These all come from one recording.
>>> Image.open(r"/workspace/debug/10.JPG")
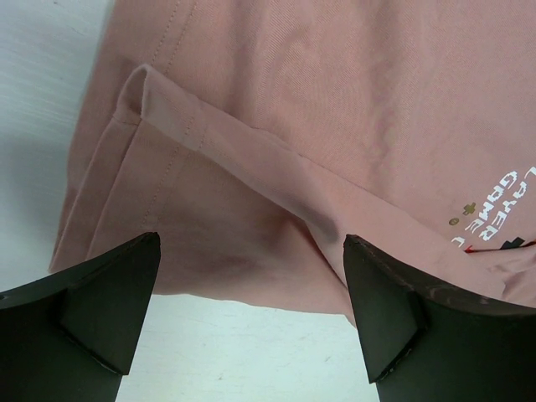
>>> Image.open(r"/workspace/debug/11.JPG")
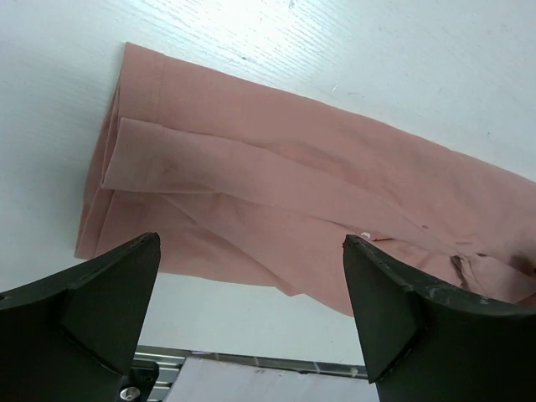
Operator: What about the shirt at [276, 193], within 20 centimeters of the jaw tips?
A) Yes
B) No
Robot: A
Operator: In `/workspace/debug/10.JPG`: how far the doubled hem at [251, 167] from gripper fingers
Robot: 3 centimeters.
